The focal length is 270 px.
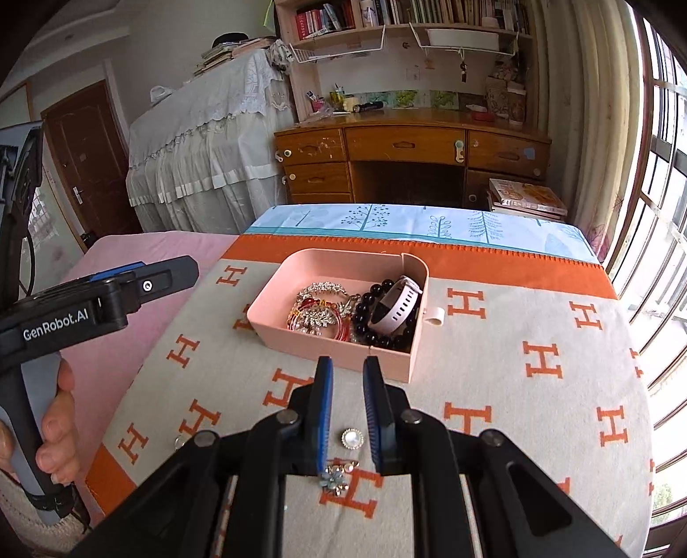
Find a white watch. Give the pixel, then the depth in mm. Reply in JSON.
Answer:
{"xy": [397, 310], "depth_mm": 237}

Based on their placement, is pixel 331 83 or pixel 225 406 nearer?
pixel 225 406

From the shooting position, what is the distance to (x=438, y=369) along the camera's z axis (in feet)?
0.79

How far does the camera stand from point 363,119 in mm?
1009

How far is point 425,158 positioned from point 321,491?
108.8cm

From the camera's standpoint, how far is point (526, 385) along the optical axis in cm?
20.4

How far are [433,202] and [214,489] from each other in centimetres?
150.0

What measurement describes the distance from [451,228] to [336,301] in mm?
237

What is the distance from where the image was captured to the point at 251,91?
1049 millimetres

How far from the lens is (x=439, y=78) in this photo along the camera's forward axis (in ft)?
3.59

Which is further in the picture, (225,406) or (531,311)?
(531,311)

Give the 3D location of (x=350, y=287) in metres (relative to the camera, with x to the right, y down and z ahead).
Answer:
(0.009, 0.011, 0.345)

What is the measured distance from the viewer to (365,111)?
1240 millimetres

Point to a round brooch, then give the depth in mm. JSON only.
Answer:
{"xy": [351, 439], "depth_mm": 200}

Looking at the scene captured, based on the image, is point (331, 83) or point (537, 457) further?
point (331, 83)

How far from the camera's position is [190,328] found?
1.120 feet

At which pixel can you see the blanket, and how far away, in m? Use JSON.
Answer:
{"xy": [523, 387], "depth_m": 0.204}

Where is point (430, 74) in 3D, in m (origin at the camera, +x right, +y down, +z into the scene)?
(0.462, -1.115, 1.094)

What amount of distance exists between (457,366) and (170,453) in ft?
1.05

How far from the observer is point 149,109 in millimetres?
1363
